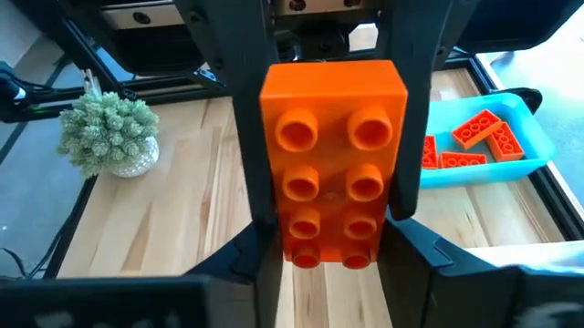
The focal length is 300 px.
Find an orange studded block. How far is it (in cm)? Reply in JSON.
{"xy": [333, 117], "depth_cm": 6.7}
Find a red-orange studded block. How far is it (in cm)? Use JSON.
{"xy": [431, 164], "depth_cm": 44.5}
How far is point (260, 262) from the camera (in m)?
0.066
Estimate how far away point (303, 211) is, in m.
0.084
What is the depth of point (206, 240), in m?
0.447
